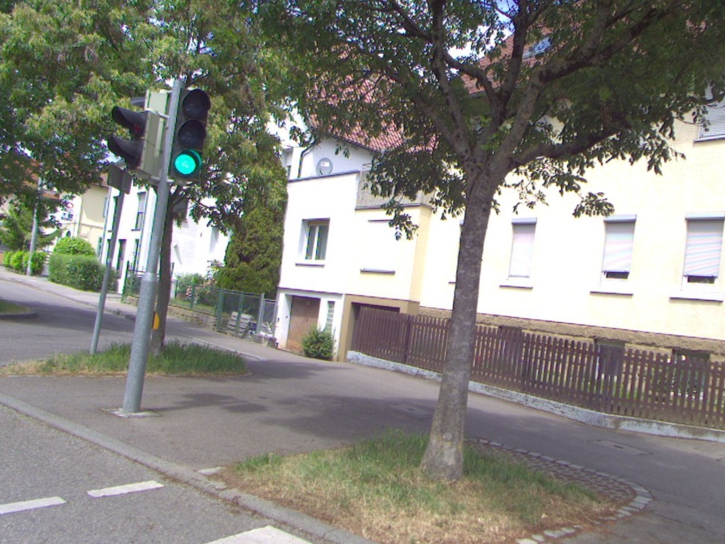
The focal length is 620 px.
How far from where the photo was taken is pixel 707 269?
11634 millimetres

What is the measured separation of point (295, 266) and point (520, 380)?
521 inches

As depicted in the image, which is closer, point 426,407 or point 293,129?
point 293,129

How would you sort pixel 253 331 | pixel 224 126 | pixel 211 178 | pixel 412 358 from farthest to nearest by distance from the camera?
pixel 253 331, pixel 412 358, pixel 211 178, pixel 224 126

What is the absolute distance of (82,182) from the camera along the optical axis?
18423mm

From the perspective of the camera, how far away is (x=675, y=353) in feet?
39.1

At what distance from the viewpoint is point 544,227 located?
15.1 meters

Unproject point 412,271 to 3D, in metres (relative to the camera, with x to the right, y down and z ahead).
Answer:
(1.49, -0.02, 18.22)

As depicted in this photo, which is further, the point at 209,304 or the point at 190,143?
the point at 209,304

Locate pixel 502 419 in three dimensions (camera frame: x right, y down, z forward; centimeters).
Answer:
(222, 225, 957)

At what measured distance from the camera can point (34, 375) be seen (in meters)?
8.28

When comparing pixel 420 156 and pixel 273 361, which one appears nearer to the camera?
pixel 420 156

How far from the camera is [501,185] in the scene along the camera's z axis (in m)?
5.42

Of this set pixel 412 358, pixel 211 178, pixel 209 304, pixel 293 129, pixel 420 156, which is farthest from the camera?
pixel 209 304

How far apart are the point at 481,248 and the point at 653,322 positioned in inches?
339

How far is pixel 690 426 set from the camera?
9639mm

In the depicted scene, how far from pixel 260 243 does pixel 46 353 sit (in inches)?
505

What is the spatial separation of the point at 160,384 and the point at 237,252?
1522cm

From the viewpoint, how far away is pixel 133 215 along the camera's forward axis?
41024 mm

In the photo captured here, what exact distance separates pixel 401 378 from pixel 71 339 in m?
6.76

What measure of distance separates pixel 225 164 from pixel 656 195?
8.81 metres

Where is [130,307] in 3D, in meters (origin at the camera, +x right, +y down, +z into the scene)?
(-9.69, 1.50, 28.16)

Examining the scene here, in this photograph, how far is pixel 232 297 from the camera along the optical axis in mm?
23645
